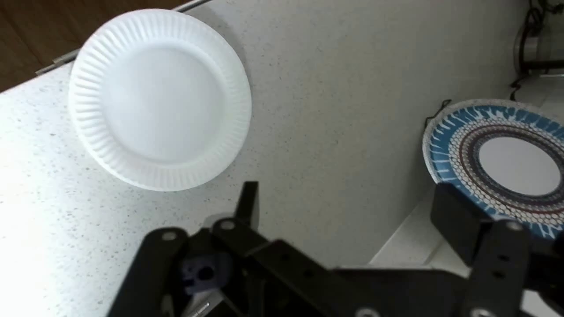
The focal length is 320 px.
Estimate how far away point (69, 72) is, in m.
0.353
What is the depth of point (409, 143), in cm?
78.8
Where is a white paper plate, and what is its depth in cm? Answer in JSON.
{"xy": [163, 103], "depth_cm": 41.6}
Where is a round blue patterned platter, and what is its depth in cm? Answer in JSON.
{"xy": [447, 137], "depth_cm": 81.2}
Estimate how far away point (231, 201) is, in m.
0.505
